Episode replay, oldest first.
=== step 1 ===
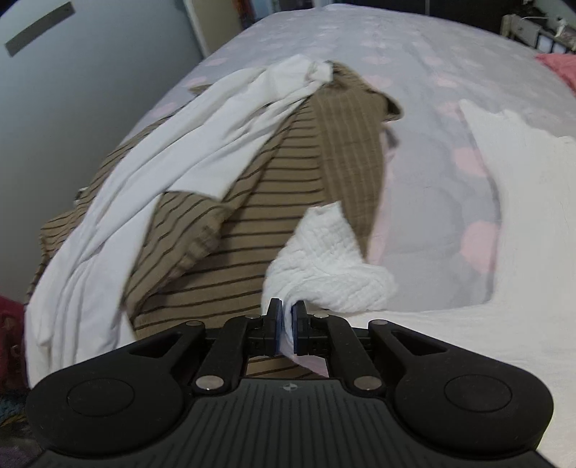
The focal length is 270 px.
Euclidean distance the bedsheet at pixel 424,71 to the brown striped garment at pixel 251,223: 60 cm
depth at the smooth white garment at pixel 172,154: 21 cm
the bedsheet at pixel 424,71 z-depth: 49 cm
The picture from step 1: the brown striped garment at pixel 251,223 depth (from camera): 21 cm
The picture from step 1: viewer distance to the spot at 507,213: 27 cm
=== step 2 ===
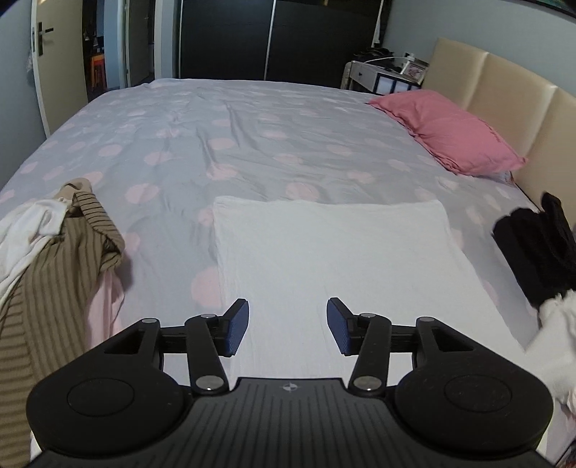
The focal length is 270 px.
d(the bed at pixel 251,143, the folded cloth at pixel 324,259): 40 cm
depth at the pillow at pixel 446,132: 81 cm
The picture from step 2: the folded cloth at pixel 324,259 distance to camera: 41 cm
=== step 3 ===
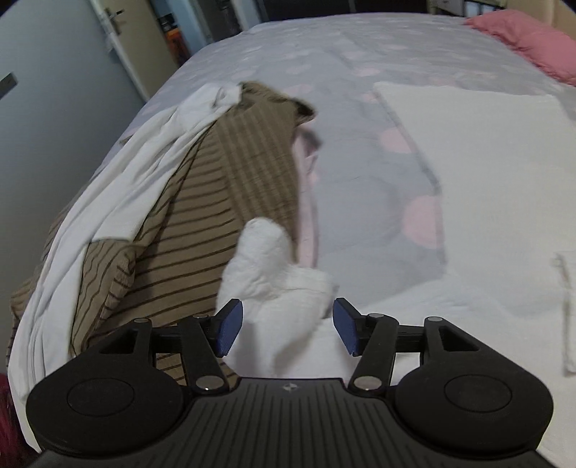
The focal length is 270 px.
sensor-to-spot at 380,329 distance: 9 cm
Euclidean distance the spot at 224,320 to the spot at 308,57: 77 cm
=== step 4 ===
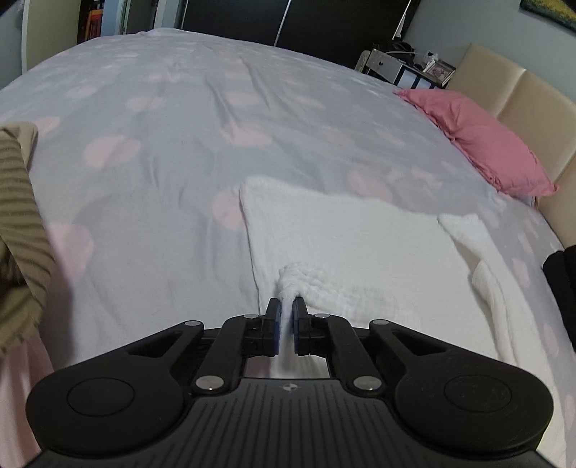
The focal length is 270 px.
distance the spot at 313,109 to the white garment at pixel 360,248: 34 cm
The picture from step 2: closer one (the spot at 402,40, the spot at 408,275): The spot at 408,275
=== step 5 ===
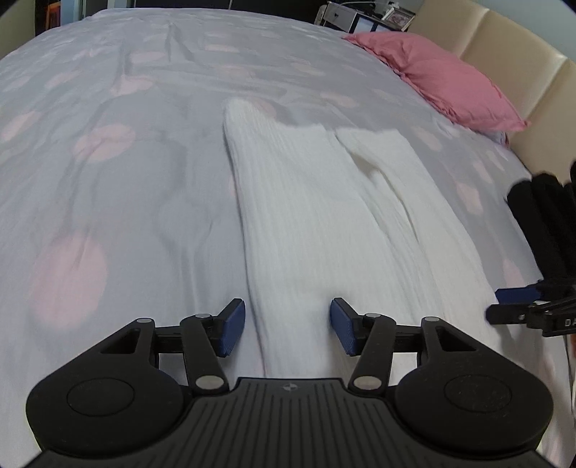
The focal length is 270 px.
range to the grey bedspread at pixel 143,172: 20 cm
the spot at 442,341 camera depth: 8 cm
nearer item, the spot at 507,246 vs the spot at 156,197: The spot at 156,197
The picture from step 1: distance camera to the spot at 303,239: 21 cm
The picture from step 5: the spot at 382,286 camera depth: 19 cm
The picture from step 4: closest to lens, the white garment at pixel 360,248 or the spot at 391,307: The spot at 391,307
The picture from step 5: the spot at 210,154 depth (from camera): 23 cm
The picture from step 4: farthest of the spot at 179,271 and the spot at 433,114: The spot at 433,114
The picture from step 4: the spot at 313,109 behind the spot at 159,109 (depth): 15 cm
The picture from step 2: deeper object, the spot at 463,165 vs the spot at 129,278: The spot at 463,165
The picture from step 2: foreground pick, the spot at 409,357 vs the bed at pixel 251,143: The spot at 409,357
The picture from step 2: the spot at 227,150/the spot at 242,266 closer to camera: The spot at 242,266
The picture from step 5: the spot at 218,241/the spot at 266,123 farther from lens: The spot at 266,123
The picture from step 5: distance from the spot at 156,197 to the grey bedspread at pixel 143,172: 3 cm
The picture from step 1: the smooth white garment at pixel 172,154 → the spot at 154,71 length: 150 cm
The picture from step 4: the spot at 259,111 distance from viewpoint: 39 cm
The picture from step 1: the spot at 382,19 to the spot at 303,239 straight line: 114 cm
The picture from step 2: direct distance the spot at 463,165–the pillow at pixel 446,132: 15 cm
